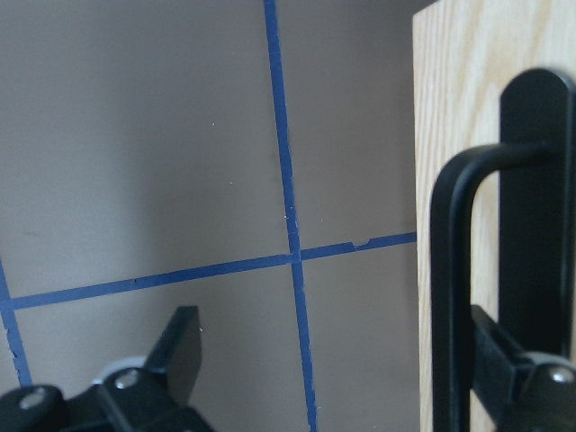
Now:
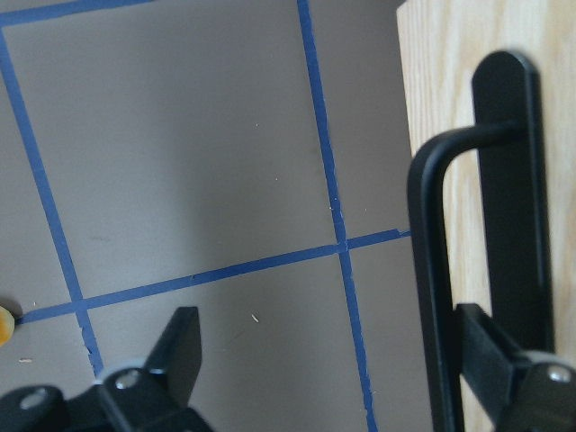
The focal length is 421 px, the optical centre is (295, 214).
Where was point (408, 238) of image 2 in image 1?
[363, 251]
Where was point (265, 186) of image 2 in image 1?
[219, 190]
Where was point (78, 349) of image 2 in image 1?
[2, 352]
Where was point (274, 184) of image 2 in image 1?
[227, 188]
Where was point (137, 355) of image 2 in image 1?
[68, 361]
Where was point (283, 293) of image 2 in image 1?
[230, 302]
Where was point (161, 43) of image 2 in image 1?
[114, 29]
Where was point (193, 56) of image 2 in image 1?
[148, 46]
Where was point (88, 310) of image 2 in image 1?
[15, 311]
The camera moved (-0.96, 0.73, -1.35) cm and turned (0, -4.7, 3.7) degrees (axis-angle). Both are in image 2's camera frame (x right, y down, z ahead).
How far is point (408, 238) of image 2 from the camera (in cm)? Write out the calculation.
Same point in image 1: (363, 251)
Lens distortion: small
Without the rotation = (363, 251) rotated by (0, 4.7, -3.7) degrees = (401, 246)
Disparity in y = 246 - 238 = 8 px, too small to triangulate
Estimated depth ≈ 38.6 cm
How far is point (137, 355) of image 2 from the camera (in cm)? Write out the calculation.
Same point in image 1: (68, 361)
Lens distortion: small
Without the rotation = (68, 361) rotated by (0, 4.7, -3.7) degrees = (120, 368)
Disparity in x = 120 - 137 = -17 px
Pixels from centre = 120 - 295 = -175 px
Depth = (focal length * move right - pixels from centre * move ahead) / disparity = (421 * (-0.96) - (-175) * (-1.35)) / (-17) = (-404.16 - 236.25) / (-17) = -640.41 / (-17) = 37.7 cm
